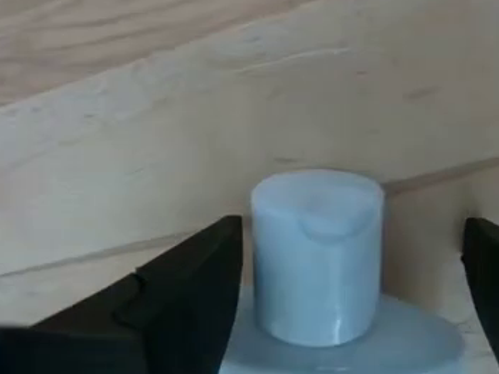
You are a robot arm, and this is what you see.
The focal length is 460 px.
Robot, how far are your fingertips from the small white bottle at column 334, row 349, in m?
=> 0.026
